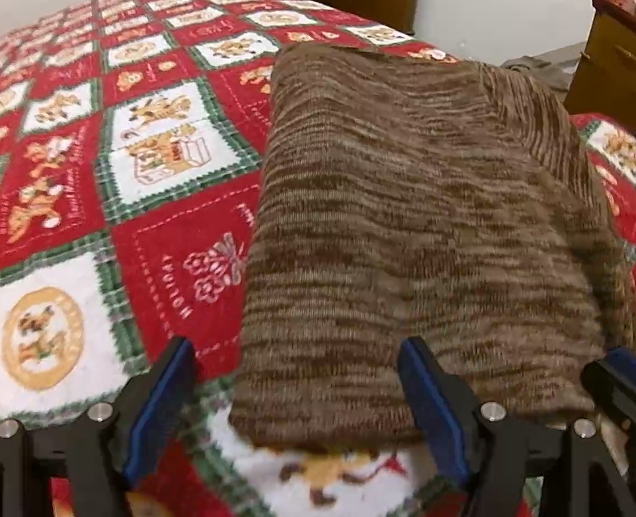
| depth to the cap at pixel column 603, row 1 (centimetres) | Not in frame |
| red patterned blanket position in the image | column 36, row 207 |
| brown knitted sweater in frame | True |
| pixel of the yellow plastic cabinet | No yellow plastic cabinet in this image |
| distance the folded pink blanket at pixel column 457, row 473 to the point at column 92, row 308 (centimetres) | Not in view |
